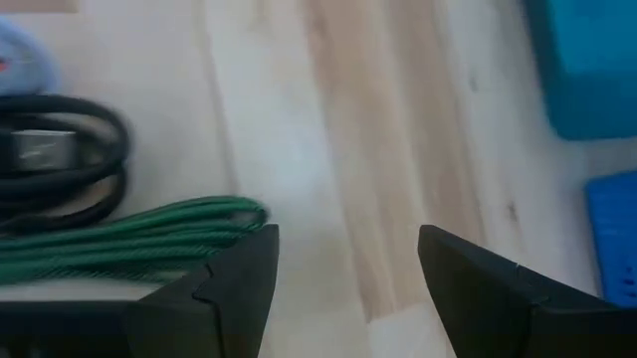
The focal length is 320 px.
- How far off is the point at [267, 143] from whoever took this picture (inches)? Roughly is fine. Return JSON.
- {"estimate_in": 5}
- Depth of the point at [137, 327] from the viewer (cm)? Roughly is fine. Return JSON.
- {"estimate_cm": 4}
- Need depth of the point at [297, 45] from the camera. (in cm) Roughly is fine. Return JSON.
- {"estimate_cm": 15}
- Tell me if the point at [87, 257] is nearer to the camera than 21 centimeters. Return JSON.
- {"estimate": true}
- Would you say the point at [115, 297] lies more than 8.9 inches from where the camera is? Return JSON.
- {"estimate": false}
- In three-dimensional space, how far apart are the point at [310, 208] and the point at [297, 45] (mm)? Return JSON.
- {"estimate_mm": 75}
